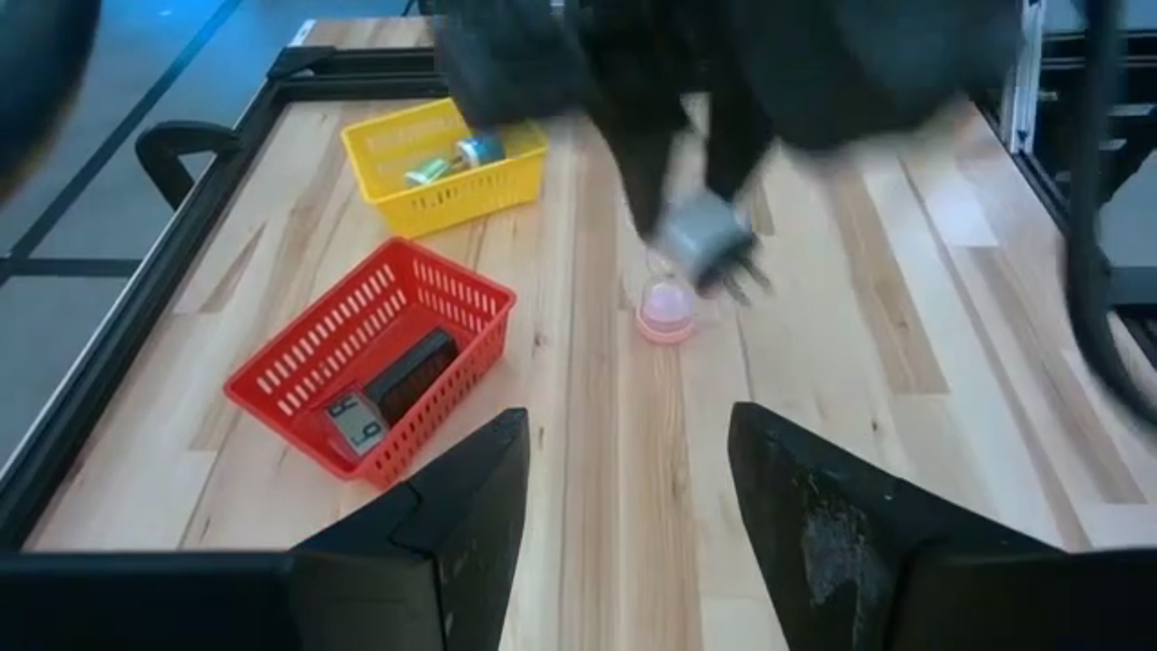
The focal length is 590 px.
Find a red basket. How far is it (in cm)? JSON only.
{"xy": [407, 295], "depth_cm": 44.0}
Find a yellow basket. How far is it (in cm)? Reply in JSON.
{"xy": [411, 136], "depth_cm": 52.9}
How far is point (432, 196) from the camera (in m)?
0.462
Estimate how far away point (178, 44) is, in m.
2.491
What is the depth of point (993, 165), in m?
0.523
